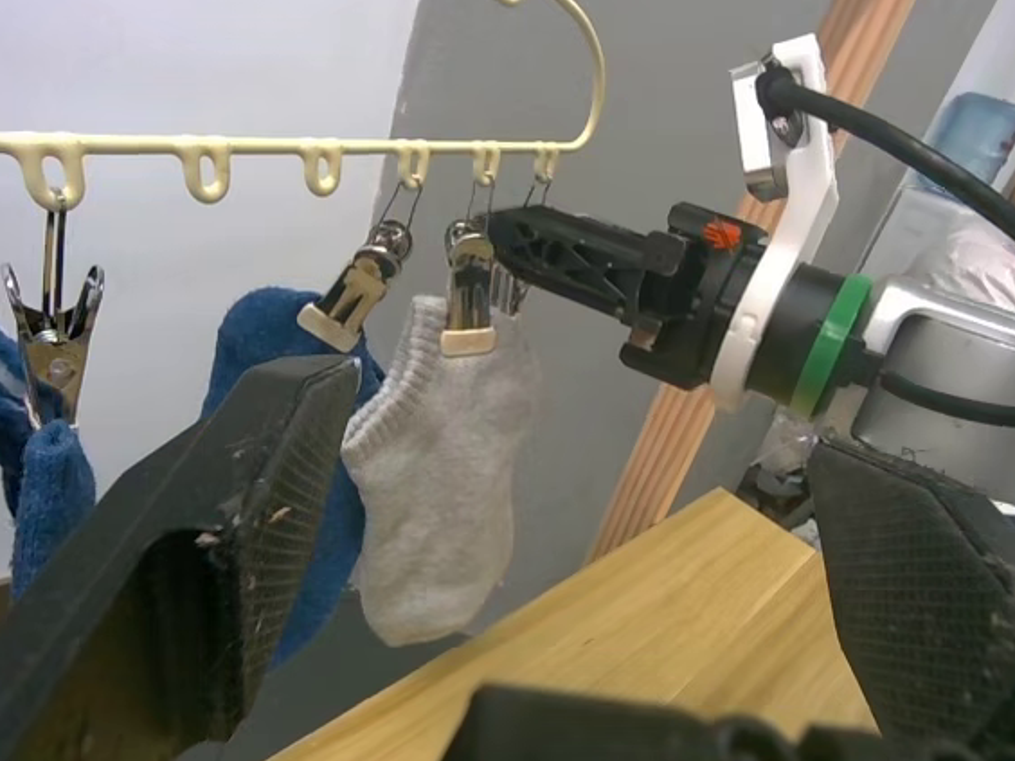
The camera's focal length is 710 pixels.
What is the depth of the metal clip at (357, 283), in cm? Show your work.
Physical size ≈ 4.6 cm
Edges: (320, 339), (399, 221)
Apparent size = √((399 - 320)² + (339 - 221)²) = 142 px
Distance = focal length · physical size / apparent size = 710 · 4.6 / 142 = 23.0 cm
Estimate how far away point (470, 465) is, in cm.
28.9
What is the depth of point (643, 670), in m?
0.44
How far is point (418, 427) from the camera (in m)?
0.26
